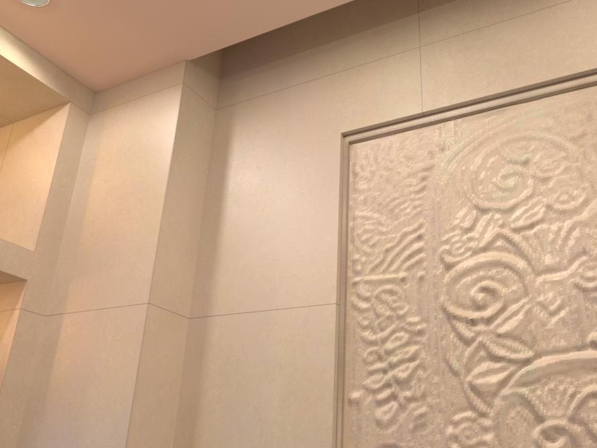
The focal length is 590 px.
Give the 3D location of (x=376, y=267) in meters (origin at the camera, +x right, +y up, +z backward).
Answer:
(0.18, -0.10, -1.34)

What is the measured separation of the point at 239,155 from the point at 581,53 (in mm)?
882

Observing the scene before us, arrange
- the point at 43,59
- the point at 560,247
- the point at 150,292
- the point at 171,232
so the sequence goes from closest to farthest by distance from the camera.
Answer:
the point at 560,247
the point at 150,292
the point at 171,232
the point at 43,59

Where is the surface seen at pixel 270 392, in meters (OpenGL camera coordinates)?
(-0.06, -0.38, -1.33)

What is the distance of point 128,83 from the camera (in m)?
1.80

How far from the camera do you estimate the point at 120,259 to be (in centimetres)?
152

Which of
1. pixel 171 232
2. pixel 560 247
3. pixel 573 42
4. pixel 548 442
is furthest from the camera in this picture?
pixel 171 232

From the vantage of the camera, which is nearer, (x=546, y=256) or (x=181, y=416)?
(x=546, y=256)

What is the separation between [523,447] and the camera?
3.49 ft

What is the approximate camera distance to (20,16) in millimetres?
1571

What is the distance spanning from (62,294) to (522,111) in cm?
124

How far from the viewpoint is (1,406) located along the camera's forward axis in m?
1.44

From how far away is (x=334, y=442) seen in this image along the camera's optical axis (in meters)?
1.22

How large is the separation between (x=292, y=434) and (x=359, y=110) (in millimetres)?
794

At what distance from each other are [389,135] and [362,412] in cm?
66

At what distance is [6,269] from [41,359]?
25cm

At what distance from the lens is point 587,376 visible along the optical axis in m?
1.06

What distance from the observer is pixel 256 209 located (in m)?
1.56

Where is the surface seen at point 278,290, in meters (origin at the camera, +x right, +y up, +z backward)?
(-0.05, -0.16, -1.42)

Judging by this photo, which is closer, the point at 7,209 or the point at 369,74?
the point at 369,74

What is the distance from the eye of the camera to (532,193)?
1225 mm

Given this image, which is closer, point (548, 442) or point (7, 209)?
point (548, 442)

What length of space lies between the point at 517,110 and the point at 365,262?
478 mm
